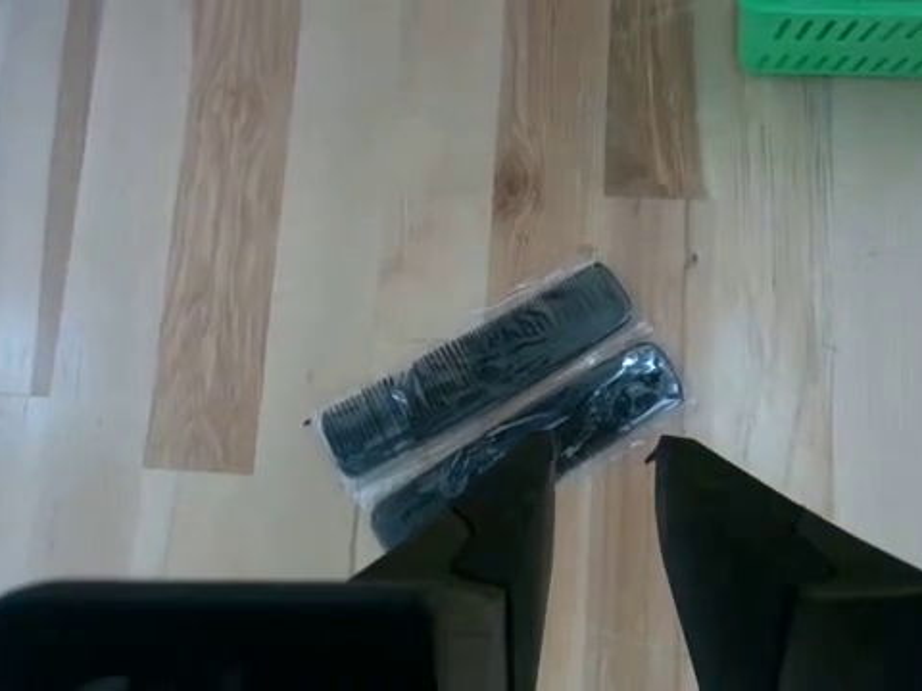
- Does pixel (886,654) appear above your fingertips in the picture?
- No.
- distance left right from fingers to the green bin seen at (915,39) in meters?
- Laterally, the green bin lies away from the gripper tips by 0.113 metres to the right.
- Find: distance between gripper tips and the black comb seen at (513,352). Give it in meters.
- Straight-line range from the fingertips to the black comb seen at (513,352): 0.133 metres.
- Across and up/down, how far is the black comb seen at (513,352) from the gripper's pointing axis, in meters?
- The sideways and vertical offset from the gripper's axis to the black comb seen at (513,352) is 0.024 metres to the left and 0.030 metres down.
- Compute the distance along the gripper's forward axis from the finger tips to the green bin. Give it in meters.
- Ignoring sideways offset, the green bin is ahead of the fingertips along the tool axis by 0.135 metres.
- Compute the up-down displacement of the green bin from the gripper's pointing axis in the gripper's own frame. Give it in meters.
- Viewed through the wrist-mounted camera, the green bin is displaced vertically from the gripper's boresight by 0.080 metres up.
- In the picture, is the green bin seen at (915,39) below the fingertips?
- No.
